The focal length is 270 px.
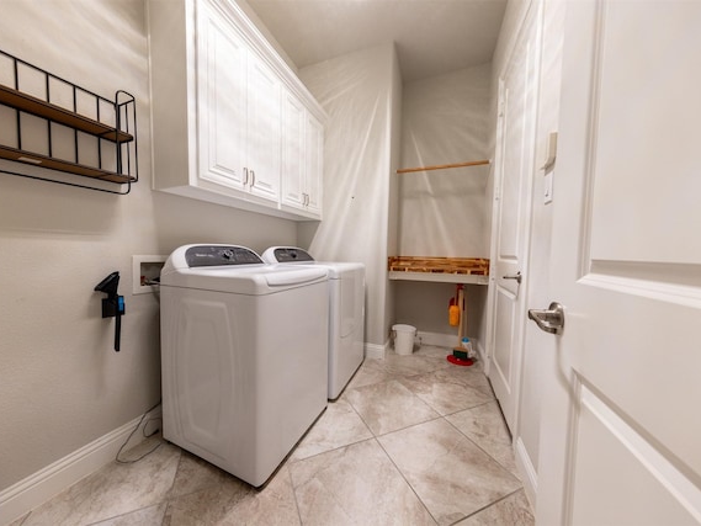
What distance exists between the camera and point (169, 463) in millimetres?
1166

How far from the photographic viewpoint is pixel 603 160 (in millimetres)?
464

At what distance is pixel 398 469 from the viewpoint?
3.97 ft

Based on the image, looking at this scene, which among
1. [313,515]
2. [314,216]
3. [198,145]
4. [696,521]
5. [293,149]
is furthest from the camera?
[314,216]

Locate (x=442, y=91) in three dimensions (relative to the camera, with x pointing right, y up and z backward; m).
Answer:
(0.91, 1.73, -2.77)

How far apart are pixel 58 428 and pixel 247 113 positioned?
5.46 ft

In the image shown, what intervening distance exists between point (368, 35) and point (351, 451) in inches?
115

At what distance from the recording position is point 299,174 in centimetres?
209

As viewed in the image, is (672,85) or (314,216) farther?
(314,216)

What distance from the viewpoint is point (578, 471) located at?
1.67ft

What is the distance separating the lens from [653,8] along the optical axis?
0.37m

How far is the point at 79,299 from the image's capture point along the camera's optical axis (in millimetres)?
1041

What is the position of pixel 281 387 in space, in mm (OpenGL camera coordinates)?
(-303, -533, -1147)

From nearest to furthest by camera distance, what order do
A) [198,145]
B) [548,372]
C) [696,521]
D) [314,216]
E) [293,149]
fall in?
[696,521], [548,372], [198,145], [293,149], [314,216]

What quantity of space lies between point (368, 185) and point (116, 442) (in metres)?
2.29

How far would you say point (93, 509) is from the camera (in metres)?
0.94

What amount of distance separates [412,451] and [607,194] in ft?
4.42

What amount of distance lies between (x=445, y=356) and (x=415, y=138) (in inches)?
87.2

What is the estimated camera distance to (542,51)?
1.17 meters

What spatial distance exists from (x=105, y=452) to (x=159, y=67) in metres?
1.77

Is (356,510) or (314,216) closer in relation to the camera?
(356,510)

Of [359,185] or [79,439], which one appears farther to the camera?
[359,185]

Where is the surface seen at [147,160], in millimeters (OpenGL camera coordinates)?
(-990, 495, -1256)
